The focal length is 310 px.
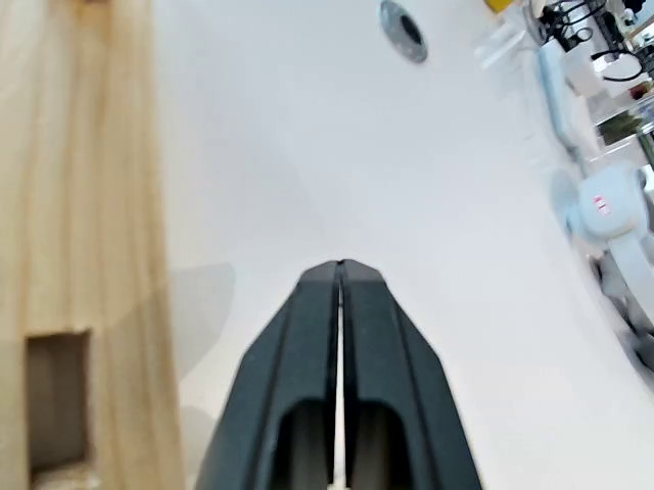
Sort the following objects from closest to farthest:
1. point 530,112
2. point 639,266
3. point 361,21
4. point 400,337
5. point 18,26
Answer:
1. point 400,337
2. point 18,26
3. point 361,21
4. point 639,266
5. point 530,112

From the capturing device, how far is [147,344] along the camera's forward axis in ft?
0.305

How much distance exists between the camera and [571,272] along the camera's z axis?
13.27 inches

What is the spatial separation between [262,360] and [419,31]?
0.343 m

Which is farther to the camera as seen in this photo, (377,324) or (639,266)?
(639,266)

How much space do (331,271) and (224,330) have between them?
5.0 cm

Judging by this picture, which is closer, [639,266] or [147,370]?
[147,370]

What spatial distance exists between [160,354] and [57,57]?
96 mm

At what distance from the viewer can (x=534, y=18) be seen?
2.088 ft

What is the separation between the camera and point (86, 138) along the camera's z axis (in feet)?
0.308

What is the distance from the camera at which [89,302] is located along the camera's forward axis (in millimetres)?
87

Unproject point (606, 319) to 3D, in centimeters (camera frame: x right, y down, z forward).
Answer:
(31.7, 6.9, 35.6)

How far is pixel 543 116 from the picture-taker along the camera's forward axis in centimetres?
46.0

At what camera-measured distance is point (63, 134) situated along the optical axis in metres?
0.090

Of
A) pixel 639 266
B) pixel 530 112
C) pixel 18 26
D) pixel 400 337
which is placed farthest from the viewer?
pixel 530 112

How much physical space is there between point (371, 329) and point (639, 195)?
0.422 metres

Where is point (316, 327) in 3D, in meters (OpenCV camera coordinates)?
(-0.003, 0.015, 0.069)

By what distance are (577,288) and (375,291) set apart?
35.9 cm

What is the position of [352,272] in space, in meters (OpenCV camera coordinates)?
(0.006, 0.003, 0.086)

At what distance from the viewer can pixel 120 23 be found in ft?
0.351

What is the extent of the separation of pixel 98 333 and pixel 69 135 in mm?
59

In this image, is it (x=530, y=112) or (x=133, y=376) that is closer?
(x=133, y=376)

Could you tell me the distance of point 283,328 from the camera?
0.228 ft
